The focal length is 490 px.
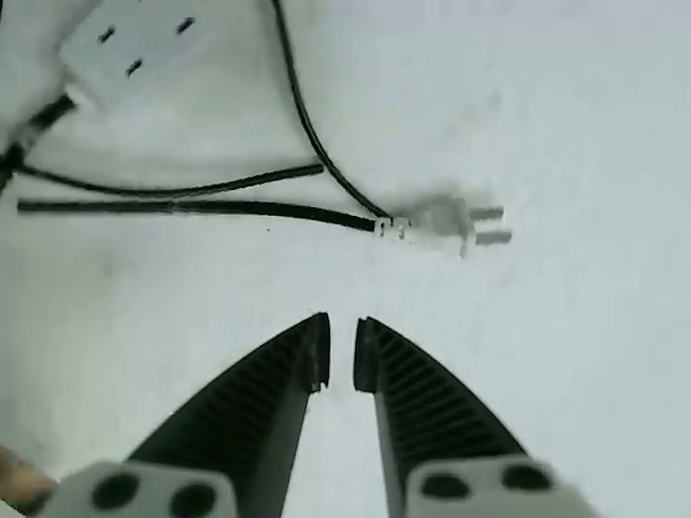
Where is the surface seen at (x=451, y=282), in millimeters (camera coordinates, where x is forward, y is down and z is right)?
(219, 14, 50)

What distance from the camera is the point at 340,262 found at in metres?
0.21

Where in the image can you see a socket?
(136, 43)

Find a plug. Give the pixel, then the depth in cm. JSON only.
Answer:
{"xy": [443, 220], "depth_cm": 20.9}

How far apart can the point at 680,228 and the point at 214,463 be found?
23.4 centimetres

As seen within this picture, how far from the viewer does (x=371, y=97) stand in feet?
0.62

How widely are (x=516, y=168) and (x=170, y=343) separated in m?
0.16

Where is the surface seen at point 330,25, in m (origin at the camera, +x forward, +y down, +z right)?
(0.179, -0.082, -0.003)

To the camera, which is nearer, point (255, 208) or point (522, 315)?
point (255, 208)

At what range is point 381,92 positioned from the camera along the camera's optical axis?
189 millimetres

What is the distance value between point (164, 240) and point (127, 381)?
0.07 metres

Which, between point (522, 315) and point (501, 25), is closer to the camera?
point (501, 25)

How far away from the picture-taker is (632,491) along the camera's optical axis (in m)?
0.28

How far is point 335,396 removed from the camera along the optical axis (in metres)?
0.23

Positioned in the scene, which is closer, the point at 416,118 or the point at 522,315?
the point at 416,118

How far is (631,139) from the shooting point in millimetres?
209

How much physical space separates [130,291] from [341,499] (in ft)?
0.48

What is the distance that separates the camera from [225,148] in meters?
0.19

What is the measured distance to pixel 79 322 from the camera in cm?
20.0
